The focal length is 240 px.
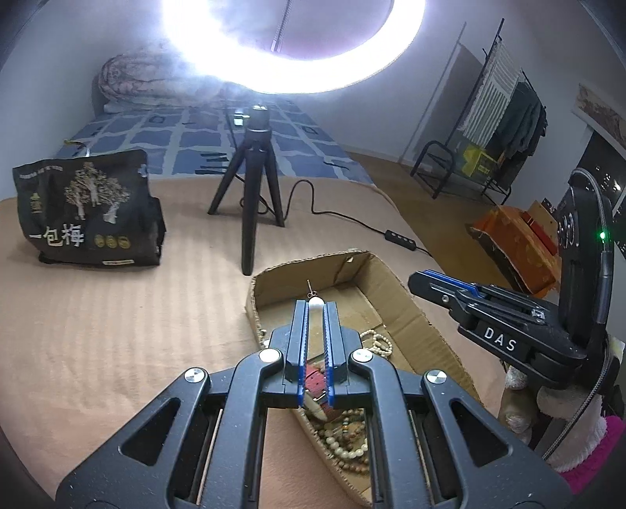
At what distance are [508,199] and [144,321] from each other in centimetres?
334.7

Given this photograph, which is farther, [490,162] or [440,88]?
[490,162]

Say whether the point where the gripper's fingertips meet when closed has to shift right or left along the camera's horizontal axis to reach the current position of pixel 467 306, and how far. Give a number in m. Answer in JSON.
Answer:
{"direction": "right", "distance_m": 0.088}

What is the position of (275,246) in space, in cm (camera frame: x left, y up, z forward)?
(5.7, 0.1, 35.4)

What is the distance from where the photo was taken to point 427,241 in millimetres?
1182

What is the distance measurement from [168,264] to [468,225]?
1.877 meters

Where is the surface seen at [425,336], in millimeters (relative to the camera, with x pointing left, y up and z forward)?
(-132, -105, 250)

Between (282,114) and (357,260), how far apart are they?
0.926 meters

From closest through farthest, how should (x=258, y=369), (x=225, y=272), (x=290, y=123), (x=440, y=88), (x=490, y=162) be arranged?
(x=258, y=369), (x=225, y=272), (x=290, y=123), (x=440, y=88), (x=490, y=162)

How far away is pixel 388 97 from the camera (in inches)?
59.21

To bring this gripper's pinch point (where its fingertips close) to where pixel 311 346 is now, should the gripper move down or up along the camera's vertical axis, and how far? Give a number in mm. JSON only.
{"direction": "down", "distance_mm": 73}

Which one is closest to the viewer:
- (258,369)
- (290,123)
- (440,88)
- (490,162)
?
(258,369)

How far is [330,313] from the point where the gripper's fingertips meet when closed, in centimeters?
2.4

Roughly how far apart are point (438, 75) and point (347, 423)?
223.4 centimetres

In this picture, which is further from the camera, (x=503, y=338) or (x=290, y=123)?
(x=290, y=123)

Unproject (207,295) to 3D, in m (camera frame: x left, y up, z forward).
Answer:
(0.125, -0.057, 0.261)

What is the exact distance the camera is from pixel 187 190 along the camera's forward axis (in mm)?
381

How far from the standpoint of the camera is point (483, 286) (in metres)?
0.163

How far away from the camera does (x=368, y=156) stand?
1877 mm

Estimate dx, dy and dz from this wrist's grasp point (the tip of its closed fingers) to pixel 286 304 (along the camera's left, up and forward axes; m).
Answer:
(0.033, -0.032, 0.147)

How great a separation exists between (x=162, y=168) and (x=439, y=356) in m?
0.589

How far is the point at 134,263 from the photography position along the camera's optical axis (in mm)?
240

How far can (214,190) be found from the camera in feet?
1.328

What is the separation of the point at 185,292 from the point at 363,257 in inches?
8.84

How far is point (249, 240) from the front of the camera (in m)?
0.296

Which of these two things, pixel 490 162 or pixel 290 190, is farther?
pixel 490 162

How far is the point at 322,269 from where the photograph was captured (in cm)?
28.2
